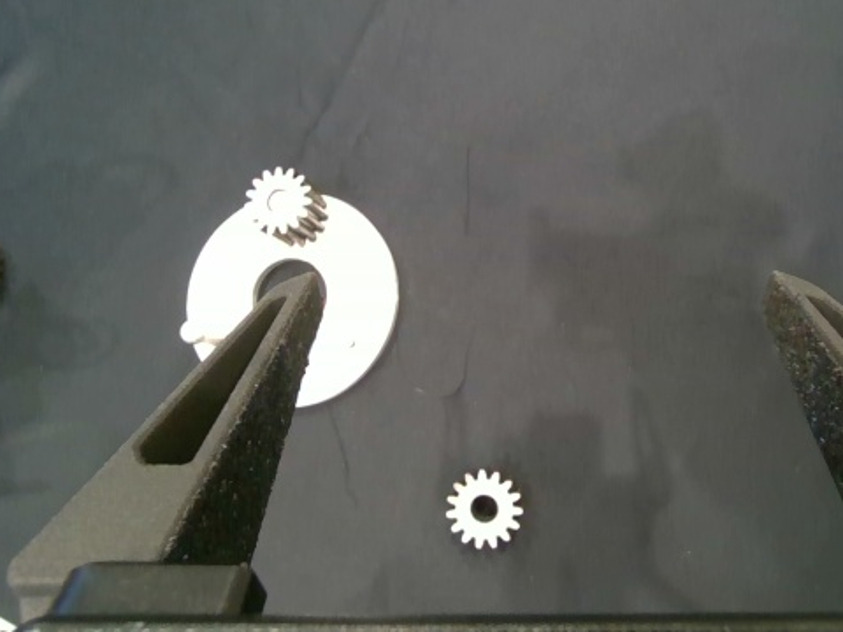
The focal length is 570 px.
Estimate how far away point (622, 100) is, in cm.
36.3
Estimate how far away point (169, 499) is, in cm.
7.1
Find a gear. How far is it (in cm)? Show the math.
Pixel: (487, 509)
Opposite edges: (475, 546), (493, 473)
Apparent span = √((493 − 475)² + (546 − 473)²) = 75 px
Real span ≈ 4.0 cm
Depth = focal length × real span / apparent span = 570 × 4.0 / 75 = 30.4 cm
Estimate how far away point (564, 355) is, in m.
0.34
